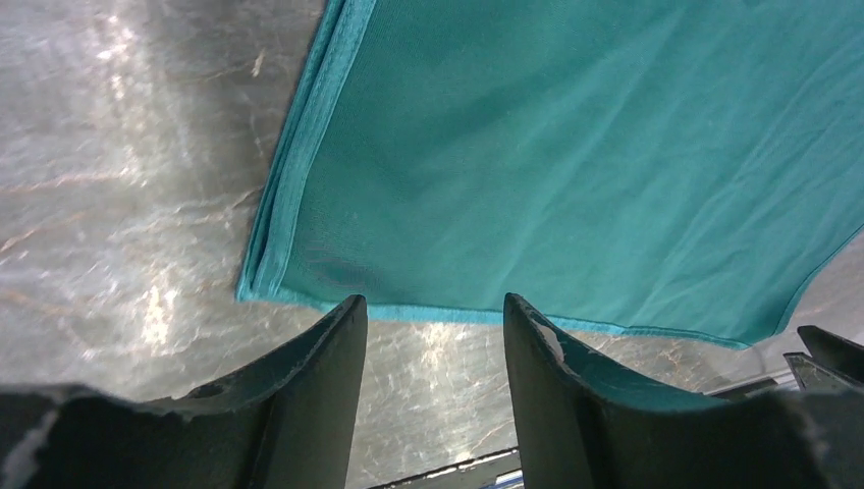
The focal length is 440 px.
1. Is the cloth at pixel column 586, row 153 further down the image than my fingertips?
No
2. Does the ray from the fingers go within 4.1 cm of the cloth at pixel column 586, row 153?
No
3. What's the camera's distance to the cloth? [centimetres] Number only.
20.0
